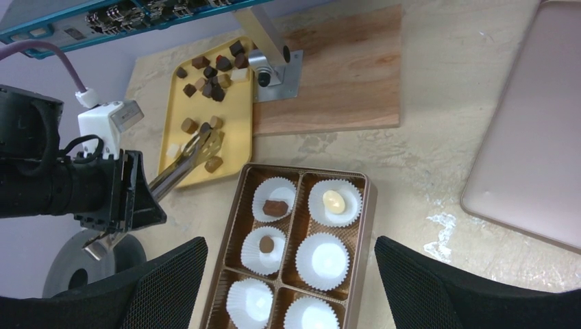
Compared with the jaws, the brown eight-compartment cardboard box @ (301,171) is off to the right.
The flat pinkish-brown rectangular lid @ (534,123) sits 35.8cm from the camera.
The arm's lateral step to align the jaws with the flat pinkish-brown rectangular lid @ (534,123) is 29.5cm to the right.
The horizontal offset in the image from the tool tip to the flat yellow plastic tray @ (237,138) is 10.0cm to the left.
